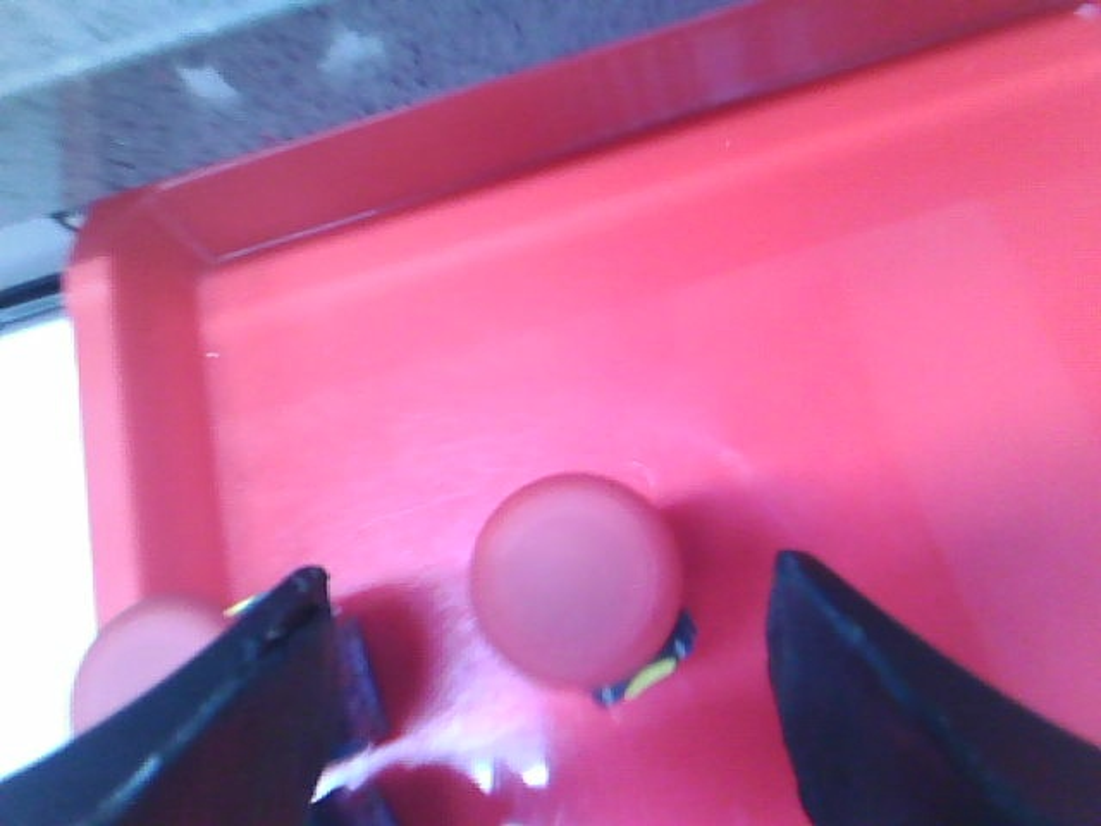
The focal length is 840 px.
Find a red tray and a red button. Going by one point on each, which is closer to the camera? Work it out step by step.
Red tray: at (800, 314), depth ≈ 23.4 cm
Red button: at (575, 575), depth ≈ 14.6 cm
Depths: 14.6 < 23.4
Closer: red button
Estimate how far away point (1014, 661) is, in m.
0.200
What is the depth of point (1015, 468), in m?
0.213
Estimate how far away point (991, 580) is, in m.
0.207
